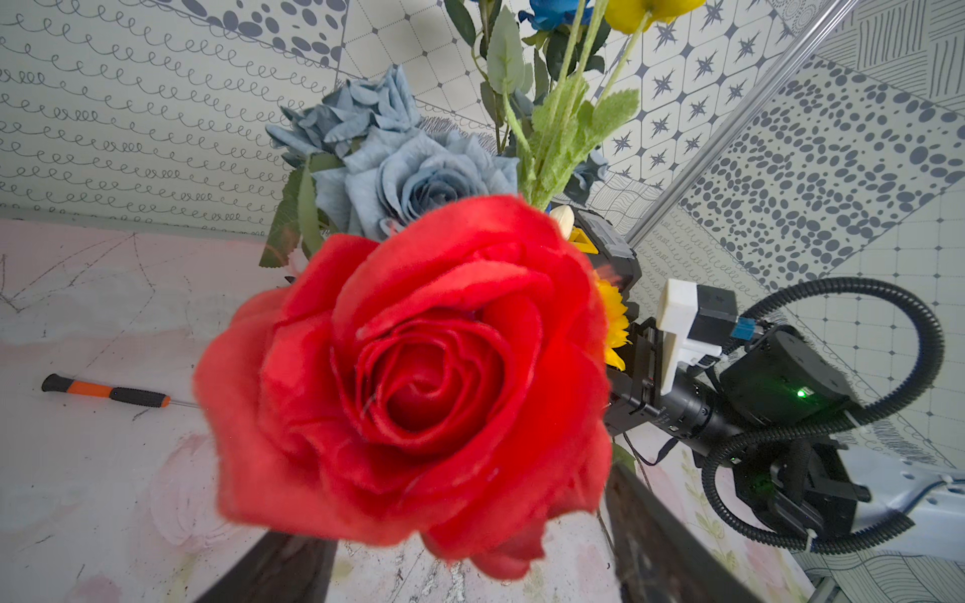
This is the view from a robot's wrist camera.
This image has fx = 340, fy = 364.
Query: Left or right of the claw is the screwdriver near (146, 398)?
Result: Left.
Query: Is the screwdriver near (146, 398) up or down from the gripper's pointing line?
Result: Down.
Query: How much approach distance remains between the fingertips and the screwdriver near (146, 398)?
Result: Roughly 19.8 centimetres.
